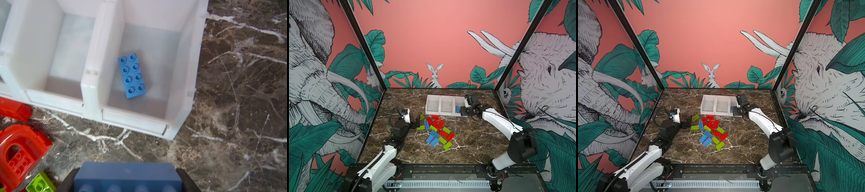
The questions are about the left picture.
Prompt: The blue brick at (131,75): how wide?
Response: roughly 30mm

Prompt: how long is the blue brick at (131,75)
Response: roughly 64mm

